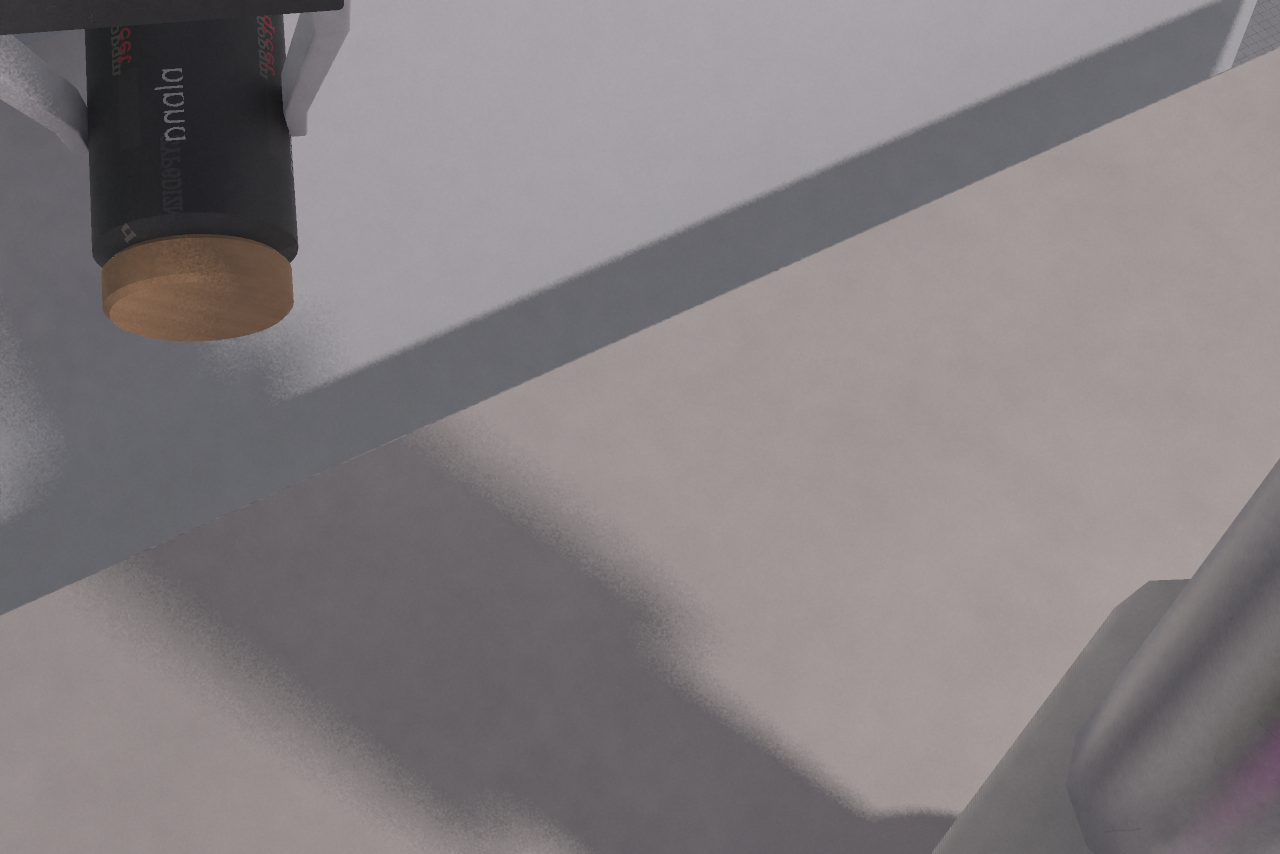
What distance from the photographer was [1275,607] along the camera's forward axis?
32.8 cm

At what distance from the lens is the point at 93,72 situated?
1.831 feet

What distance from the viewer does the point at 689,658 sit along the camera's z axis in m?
0.729

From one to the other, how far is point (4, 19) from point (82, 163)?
9.29 inches

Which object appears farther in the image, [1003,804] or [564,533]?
[564,533]

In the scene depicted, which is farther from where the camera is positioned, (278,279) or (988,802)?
(278,279)

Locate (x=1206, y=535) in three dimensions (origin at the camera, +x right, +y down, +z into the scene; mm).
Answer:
(238, 46, 764)

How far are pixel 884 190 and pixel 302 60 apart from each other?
0.522 metres

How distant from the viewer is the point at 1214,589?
35.6 centimetres

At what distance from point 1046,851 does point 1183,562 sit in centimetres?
35.0

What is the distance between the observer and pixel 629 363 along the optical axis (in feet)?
2.658

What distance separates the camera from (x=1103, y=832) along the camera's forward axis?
42.1 centimetres

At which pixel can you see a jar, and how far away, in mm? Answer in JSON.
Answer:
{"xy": [191, 177], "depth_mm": 536}

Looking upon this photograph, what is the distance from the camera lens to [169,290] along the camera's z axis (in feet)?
1.759

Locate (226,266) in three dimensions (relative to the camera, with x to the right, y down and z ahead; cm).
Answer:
(-12.1, -4.7, 53.4)

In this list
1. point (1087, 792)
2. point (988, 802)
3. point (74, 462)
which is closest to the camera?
point (1087, 792)

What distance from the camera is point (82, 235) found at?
716 mm

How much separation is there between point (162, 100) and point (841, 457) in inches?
13.81
